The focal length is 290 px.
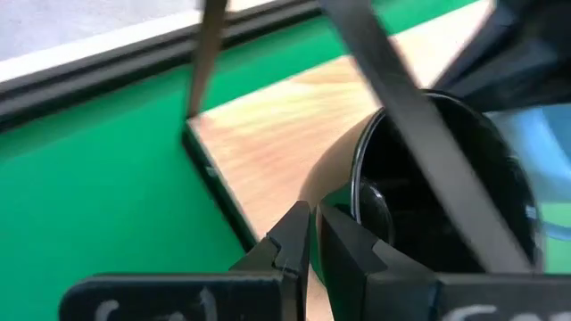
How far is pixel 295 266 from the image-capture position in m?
0.061

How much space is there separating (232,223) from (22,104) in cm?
15.3

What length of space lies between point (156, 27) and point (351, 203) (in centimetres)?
20.6

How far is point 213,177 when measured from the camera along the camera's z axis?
19.1 centimetres

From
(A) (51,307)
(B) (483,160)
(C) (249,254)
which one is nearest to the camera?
(C) (249,254)

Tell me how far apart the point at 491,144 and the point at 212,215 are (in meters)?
0.175

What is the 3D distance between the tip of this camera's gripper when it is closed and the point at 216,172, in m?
0.088

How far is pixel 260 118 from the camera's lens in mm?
196

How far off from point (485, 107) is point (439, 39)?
0.168 m

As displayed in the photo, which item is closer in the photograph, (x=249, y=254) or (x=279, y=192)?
(x=249, y=254)

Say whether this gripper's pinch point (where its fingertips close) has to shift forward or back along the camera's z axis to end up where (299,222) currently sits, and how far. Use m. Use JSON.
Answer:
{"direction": "back", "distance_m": 0.024}

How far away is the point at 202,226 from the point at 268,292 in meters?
0.184

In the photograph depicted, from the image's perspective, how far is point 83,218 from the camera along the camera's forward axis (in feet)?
0.601

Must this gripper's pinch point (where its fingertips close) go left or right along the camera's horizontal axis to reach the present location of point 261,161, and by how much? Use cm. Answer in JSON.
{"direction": "left", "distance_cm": 2.7}

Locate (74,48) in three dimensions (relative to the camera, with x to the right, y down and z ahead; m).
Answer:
(-0.147, -0.079, 0.197)

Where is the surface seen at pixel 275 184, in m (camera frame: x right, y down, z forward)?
(-0.008, 0.014, 0.189)

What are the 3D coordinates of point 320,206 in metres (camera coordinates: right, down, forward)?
(0.011, 0.015, 0.100)

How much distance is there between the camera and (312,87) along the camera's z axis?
8.57 inches

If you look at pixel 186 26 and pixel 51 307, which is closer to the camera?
pixel 51 307

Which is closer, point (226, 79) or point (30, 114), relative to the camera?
point (30, 114)

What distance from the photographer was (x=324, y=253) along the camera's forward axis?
0.090 m

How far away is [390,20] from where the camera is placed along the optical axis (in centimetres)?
32.5

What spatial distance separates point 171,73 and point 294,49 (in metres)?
0.115

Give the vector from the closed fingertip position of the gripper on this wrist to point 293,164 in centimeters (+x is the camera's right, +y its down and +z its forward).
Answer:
(-0.7, -1.8, 8.7)

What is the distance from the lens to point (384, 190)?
0.166 metres

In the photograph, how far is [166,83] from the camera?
0.729 ft

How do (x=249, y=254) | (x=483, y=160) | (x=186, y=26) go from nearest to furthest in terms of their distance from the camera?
(x=249, y=254)
(x=483, y=160)
(x=186, y=26)
